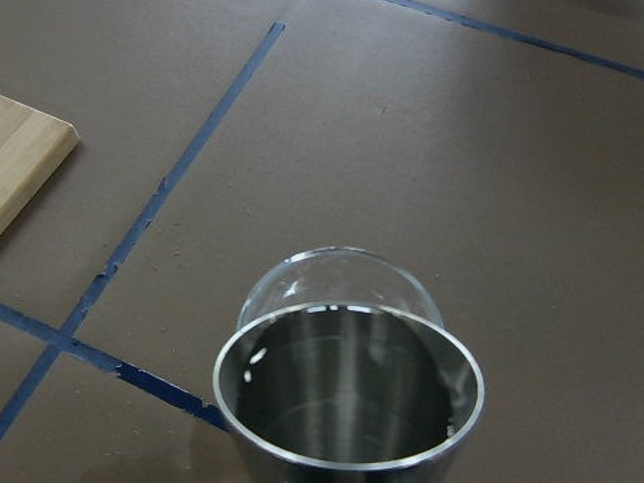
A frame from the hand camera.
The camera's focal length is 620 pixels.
Identify whichever of the spot at [487, 197] and the spot at [288, 349] lies farther from the camera. -> spot at [487, 197]
Which is closer to where the photo was taken from, the spot at [576, 458] or the spot at [559, 4]? -> spot at [576, 458]
Distance between the spot at [576, 458] and the spot at [587, 327] please
Use cm. Number only. -> 8.4
Is the spot at [253, 105] out past 82 centimetres from the camera? -> No
Checking: how far is the spot at [587, 327] from my camera right now? Use cm. Number only. -> 40.4
Depth reading at the spot at [443, 71]? Use cm. Number only. -> 51.2
Length of the straight line joining the spot at [559, 4] and the spot at [443, 71]? Use cm. Number only. -> 13.8
